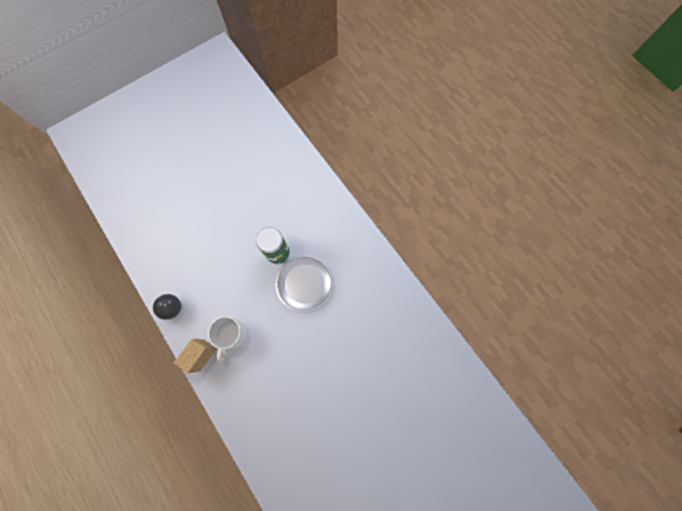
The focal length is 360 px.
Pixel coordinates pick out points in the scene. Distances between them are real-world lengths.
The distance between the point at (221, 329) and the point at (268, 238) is 271 mm.
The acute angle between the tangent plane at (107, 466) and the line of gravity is 0 degrees.
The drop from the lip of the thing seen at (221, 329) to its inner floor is 58 mm.
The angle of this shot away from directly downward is 15 degrees.
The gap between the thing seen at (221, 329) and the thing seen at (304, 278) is 113 mm.
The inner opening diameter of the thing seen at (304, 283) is 143 mm.
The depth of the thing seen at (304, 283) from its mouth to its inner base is 10 mm.
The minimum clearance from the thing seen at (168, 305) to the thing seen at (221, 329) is 101 mm.
